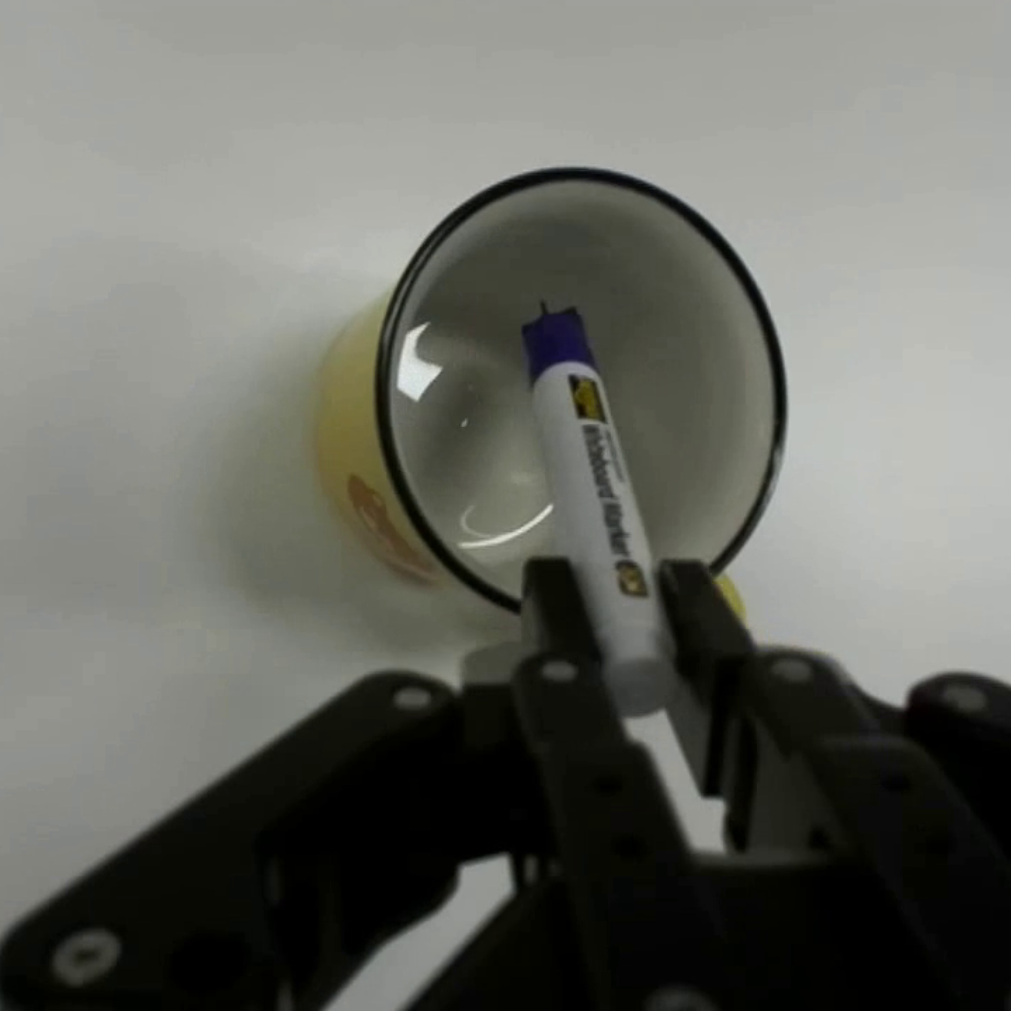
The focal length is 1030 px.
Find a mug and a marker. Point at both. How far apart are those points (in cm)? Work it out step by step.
Mug: at (572, 236), depth ≈ 23.1 cm
Marker: at (603, 542), depth ≈ 16.8 cm
Difference across the image ≈ 6.7 cm
Depth difference = 23.1 − 16.8 = 6.3 cm
Straight-line distance = √(difference across the image² + depth difference²) = √(6.7² + 6.3²) = 9.2 cm
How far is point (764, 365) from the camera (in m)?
0.228
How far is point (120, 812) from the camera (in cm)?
26.5
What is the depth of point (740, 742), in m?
0.126
